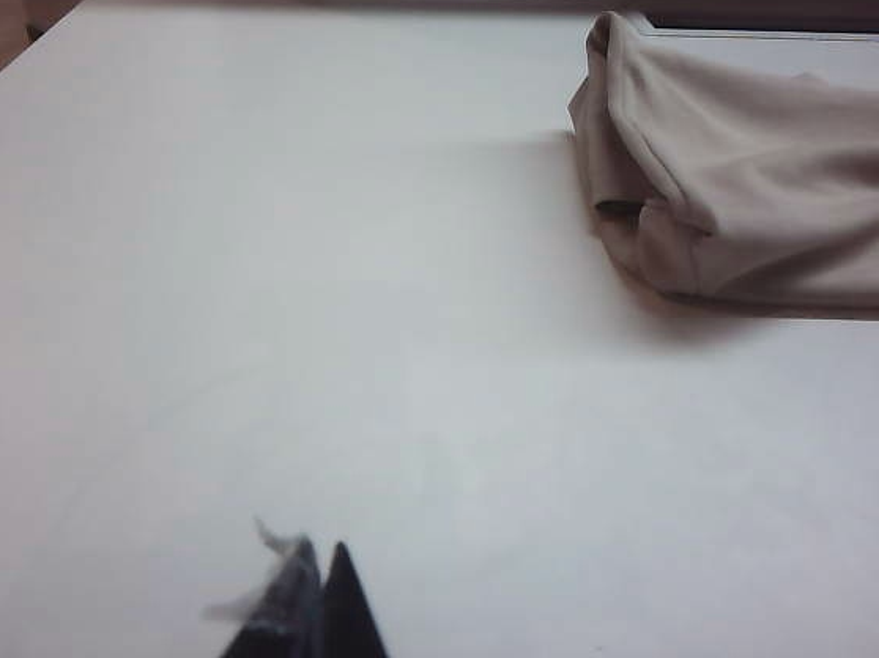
Q: how far are the fingertips from the cloth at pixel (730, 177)?
[a] 15.9 centimetres
[b] 31.1 centimetres
[c] 60.8 centimetres
[d] 118.6 centimetres
b

